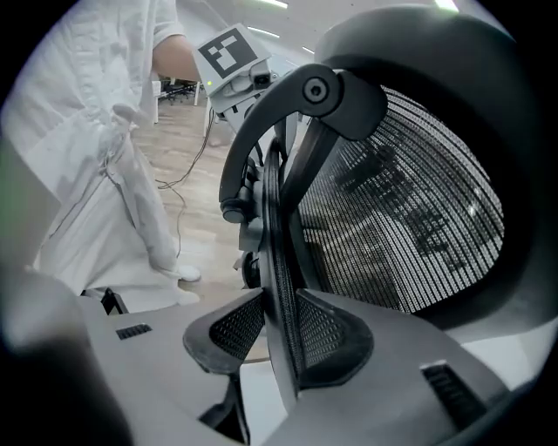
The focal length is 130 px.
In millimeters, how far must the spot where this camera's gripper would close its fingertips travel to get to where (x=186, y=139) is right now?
2205

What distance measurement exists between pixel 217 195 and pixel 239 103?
1214mm

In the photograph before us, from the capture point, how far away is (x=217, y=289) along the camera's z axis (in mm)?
827

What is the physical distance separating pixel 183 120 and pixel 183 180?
62.40 inches

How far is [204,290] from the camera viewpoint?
785 mm

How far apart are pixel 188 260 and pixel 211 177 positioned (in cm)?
90.7

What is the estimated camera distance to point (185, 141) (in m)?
1.41

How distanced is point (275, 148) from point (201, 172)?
4.722 ft

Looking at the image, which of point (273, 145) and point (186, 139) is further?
point (186, 139)

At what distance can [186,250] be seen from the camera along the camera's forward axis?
86.1cm

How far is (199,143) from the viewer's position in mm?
1504

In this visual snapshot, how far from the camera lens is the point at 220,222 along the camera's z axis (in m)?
1.10

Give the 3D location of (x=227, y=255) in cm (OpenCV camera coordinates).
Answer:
(-41.5, 27.2, 98.7)

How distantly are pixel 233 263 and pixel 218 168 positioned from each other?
1117 millimetres

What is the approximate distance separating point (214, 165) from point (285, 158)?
61.42 inches

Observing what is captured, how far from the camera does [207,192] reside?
1.19 meters

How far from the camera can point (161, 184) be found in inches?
39.53

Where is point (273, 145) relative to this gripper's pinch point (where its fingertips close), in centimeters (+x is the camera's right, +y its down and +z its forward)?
(-0.3, -17.8, 9.3)

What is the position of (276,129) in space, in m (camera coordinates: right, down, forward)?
(-0.004, -0.151, 0.190)

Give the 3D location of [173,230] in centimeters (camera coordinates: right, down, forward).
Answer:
(-83.8, 7.1, 88.3)

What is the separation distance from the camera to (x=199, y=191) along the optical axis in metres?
1.16
